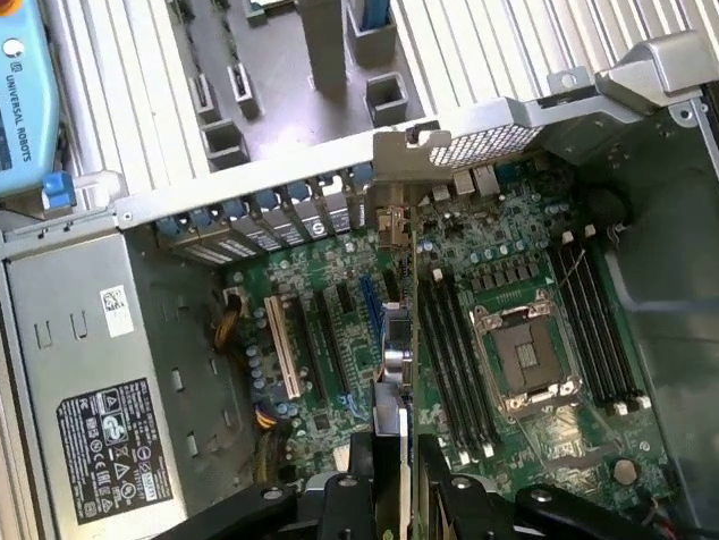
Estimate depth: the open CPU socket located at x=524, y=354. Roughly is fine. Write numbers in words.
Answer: thirty-eight centimetres
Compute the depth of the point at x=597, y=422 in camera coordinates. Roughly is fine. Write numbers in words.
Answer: thirty-seven centimetres
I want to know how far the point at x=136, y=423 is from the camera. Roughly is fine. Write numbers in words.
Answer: twenty-three centimetres
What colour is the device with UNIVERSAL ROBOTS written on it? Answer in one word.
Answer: Blue
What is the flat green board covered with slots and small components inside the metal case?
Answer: It is a computer motherboard.
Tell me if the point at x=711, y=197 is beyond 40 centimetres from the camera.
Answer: no
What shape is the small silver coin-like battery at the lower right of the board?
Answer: Round and flat
